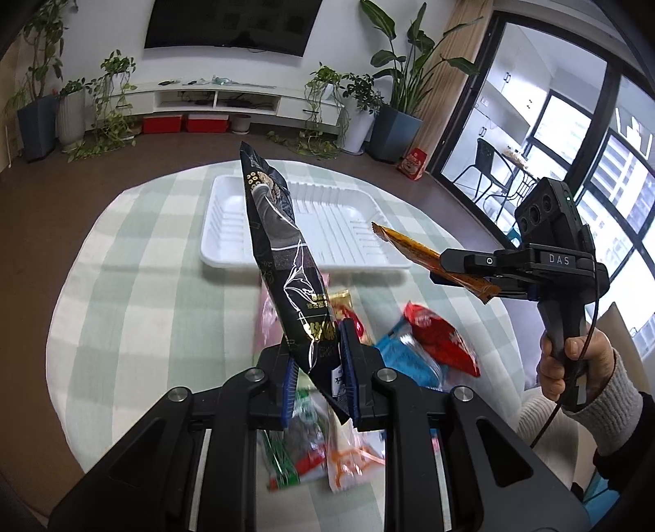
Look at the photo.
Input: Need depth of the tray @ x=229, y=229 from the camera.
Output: approximately 32.3cm
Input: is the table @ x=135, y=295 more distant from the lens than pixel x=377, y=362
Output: yes
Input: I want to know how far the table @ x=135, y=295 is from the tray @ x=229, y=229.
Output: approximately 15.3cm
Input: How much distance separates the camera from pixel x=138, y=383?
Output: approximately 15.6cm
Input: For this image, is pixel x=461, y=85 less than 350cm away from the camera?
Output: yes
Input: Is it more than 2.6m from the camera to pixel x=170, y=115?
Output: no
